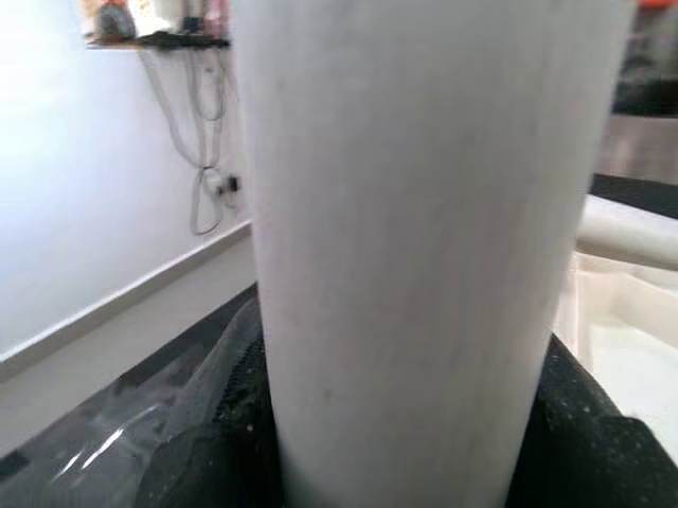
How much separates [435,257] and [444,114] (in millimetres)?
15

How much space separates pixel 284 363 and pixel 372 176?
0.03m

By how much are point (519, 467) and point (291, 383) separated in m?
0.04

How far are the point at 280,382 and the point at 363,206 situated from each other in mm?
27

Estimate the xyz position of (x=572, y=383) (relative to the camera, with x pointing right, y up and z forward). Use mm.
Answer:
(34, -19, 62)

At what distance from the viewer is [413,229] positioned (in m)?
0.05

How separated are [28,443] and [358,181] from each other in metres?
0.23

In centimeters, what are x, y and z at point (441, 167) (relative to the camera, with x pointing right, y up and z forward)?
(1.1, 0.9, 4.5)

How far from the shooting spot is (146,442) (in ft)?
0.64

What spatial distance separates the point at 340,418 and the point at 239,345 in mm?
21

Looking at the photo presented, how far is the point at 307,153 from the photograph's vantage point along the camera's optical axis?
0.155 feet

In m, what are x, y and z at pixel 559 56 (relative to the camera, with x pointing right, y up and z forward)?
(0.022, 0.019, 0.042)

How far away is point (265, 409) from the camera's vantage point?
0.06 meters

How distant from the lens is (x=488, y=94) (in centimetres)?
4.3

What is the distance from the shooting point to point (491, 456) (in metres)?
0.06

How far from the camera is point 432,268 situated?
49 mm

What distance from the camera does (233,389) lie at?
0.06m

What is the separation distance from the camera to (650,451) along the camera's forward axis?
0.178 ft
